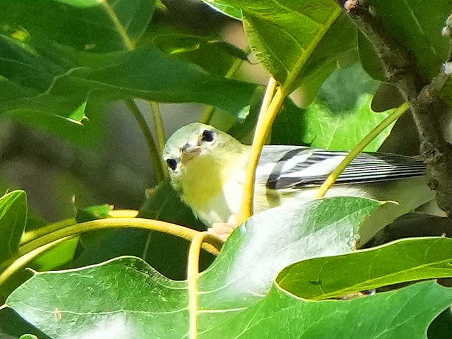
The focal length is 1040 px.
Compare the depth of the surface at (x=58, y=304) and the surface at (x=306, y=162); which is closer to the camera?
The surface at (x=58, y=304).
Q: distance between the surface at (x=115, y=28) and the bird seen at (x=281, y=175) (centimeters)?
7.2 centimetres.
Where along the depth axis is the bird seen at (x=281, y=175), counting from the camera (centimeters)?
33.9 centimetres.
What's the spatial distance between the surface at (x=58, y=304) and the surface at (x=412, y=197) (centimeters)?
13.9 centimetres.
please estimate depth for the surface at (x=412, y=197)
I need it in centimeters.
34.0 centimetres.
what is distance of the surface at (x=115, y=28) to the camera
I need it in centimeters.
30.8 centimetres.
